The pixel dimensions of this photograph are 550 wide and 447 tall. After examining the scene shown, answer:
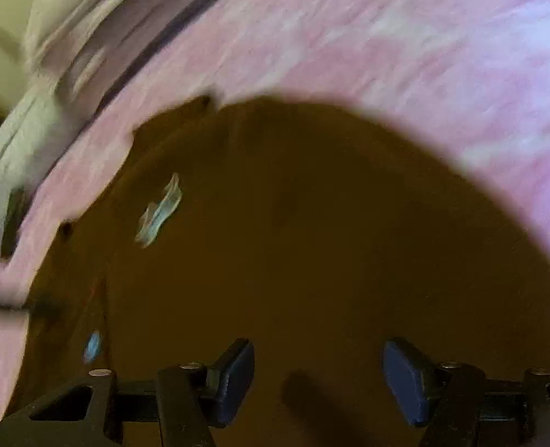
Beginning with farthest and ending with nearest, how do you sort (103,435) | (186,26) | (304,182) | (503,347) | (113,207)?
1. (186,26)
2. (113,207)
3. (304,182)
4. (503,347)
5. (103,435)

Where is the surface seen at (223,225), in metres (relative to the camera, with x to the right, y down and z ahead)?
(-0.030, 0.001, 0.236)

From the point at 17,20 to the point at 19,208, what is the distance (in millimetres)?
1721

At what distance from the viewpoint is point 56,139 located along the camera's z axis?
67.9 centimetres

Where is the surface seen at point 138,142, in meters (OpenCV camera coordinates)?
(-0.151, -0.090, 0.426)

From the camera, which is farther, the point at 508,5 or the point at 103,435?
the point at 508,5

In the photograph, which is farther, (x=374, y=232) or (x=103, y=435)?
(x=374, y=232)

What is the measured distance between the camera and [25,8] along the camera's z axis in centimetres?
166.6

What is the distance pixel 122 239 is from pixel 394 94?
25.0 cm

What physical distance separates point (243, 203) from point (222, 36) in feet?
1.002

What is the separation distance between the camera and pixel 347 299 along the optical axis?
159 mm

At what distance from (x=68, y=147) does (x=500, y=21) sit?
0.729 m

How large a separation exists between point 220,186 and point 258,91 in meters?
0.095

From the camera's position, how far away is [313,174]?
0.726 ft

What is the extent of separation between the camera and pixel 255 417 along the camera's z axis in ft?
0.513

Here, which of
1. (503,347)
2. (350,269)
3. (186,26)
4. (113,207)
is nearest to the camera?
(503,347)

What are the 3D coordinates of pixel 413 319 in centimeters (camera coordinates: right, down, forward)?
(5.2, 3.6, 14.4)

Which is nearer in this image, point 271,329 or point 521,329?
point 521,329

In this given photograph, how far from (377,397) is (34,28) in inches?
28.49

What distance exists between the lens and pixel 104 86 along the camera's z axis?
0.627 meters

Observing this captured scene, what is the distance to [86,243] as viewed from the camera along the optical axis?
0.393m

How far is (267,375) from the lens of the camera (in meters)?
0.162

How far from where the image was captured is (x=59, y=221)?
1.669ft
